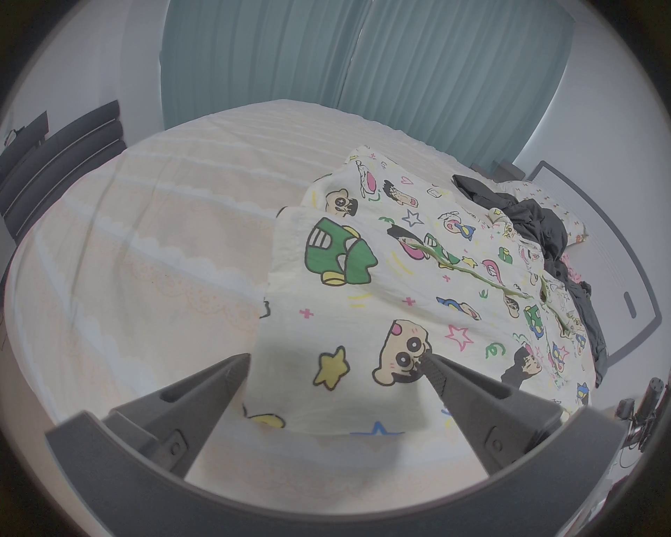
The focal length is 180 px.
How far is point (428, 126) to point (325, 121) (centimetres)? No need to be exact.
It's about 112 cm.
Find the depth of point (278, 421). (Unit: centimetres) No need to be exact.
Approximately 7 cm.
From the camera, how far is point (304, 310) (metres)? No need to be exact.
0.10 m, roughly.
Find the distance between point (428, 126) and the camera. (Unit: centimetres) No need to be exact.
It's about 109 cm away.
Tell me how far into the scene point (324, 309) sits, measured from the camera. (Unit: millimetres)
Around 102 mm.
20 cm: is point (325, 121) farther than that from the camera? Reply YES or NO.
YES
